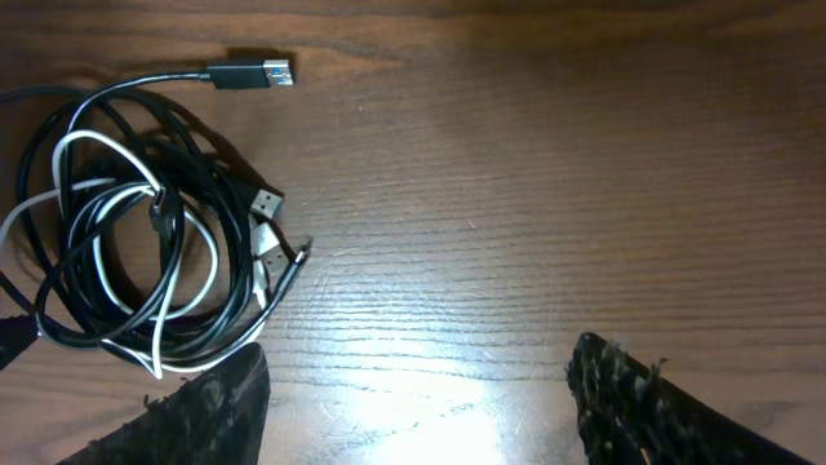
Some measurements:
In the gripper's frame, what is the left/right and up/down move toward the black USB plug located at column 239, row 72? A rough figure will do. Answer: left 9 cm; up 6 cm
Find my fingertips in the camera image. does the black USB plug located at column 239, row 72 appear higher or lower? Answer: higher
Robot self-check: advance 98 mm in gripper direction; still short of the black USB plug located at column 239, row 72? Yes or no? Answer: yes
